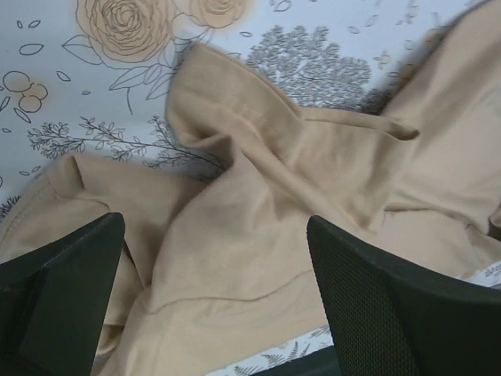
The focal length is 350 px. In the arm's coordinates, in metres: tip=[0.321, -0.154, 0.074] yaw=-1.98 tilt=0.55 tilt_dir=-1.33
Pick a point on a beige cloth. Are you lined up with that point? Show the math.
Beige cloth: pixel (216, 287)
Where the gripper would land: (176, 175)
Error right in the picture ≈ 0.011 m
Error up in the picture ≈ -0.067 m
Picture right, in the arm's axes = (cos(yaw), sin(yaw)) = (cos(-1.98), sin(-1.98)) = (-0.398, -0.917)
Picture up, in the arm's axes = (-sin(yaw), cos(yaw)) = (0.917, -0.398)
Move = error right * picture right + error up * picture up = 0.011 * (-0.398, -0.917) + (-0.067) * (0.917, -0.398) = (-0.066, 0.017) m
New position = tip + move = (0.321, -0.154) + (-0.066, 0.017) = (0.255, -0.137) m
Length of the move = sqrt((-0.066)^2 + 0.017^2) = 0.068 m
Lined up (within 0.02 m)? 0.068 >= 0.02, so no
